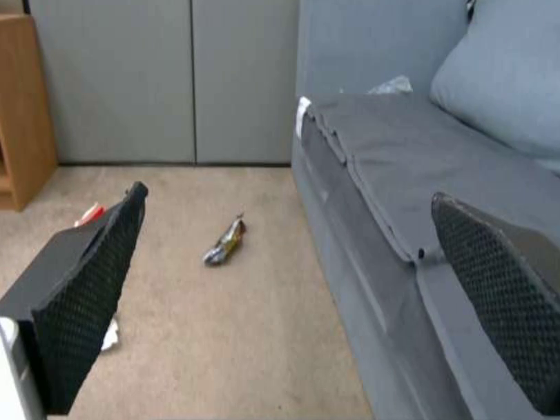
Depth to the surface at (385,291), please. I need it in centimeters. 45.9
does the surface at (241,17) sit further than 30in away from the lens Yes.
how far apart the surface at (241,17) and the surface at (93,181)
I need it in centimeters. 72.2
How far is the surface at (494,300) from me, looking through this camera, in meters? 0.094
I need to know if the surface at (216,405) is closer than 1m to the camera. Yes.
